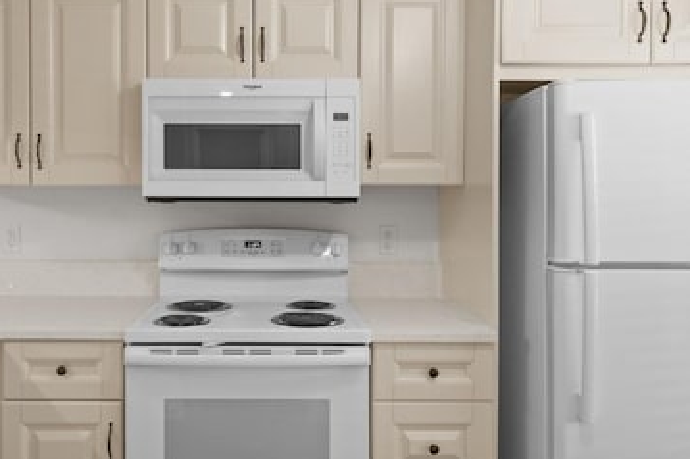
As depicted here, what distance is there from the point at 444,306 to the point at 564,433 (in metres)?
0.69

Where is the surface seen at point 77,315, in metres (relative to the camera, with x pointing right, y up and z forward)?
(-0.91, -0.29, 2.22)

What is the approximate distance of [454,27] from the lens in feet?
7.86

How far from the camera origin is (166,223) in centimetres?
266

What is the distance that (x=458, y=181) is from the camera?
2427 mm

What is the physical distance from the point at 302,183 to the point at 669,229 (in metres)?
1.09

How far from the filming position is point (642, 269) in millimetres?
1968

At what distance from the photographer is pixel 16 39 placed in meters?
2.25

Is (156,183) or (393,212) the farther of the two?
(393,212)

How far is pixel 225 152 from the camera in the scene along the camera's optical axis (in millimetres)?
2275

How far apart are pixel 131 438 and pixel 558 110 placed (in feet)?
5.23

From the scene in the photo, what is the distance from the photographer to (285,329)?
82.4 inches

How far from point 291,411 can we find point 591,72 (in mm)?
1422

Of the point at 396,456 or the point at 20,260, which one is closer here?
the point at 396,456

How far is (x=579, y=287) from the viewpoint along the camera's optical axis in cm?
196

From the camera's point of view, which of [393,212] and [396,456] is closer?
[396,456]

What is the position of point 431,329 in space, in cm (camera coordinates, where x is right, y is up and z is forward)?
(26, -31, 218)

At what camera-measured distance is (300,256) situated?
8.68ft

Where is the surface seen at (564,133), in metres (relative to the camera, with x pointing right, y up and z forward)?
(0.61, 0.27, 1.97)

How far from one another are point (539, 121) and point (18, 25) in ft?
5.83

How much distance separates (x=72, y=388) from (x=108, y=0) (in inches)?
52.1
